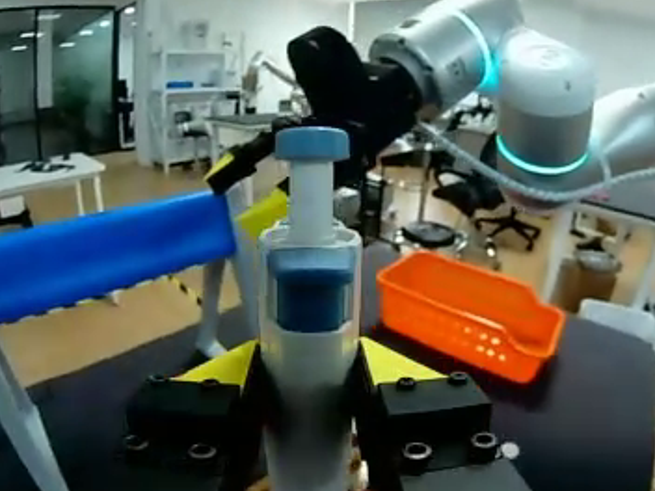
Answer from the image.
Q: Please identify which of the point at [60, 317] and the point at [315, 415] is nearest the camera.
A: The point at [315, 415].
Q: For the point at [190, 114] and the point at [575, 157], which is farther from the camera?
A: The point at [190, 114].
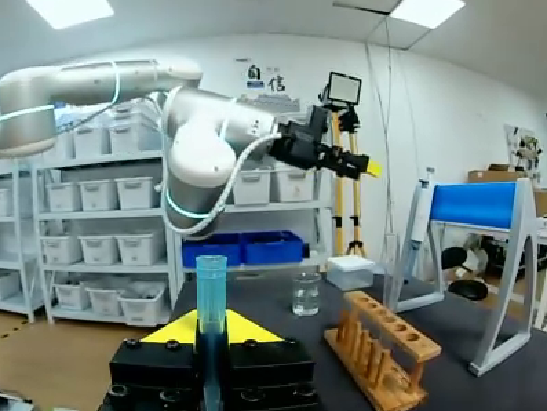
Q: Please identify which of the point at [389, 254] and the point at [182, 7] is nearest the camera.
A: The point at [389, 254].
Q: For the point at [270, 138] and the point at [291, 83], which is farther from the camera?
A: The point at [291, 83].
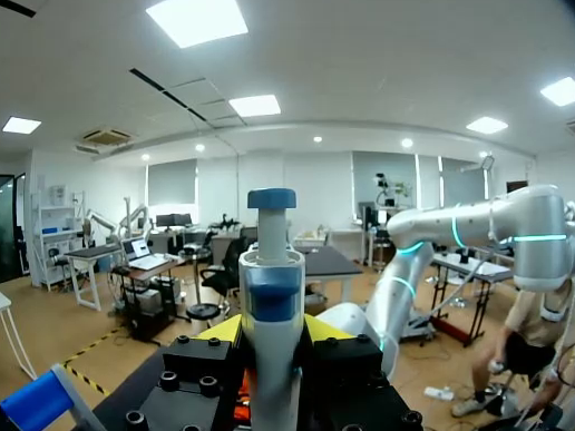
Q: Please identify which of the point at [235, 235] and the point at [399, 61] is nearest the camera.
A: The point at [399, 61].
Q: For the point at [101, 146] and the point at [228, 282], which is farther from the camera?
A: The point at [101, 146].
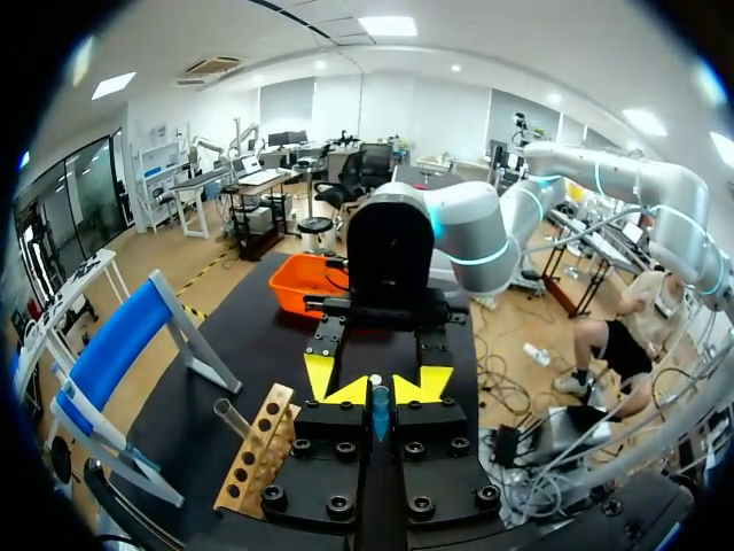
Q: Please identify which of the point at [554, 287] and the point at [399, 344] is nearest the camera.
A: The point at [399, 344].
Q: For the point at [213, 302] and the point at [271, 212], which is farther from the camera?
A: The point at [271, 212].
